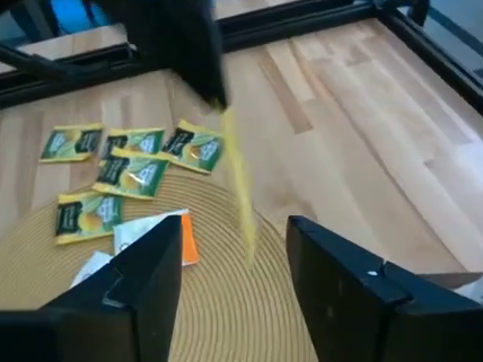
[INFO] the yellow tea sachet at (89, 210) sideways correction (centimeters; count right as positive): -13.9
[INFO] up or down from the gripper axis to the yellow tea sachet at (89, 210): down
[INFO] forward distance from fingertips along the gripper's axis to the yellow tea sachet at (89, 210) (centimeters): 26.6
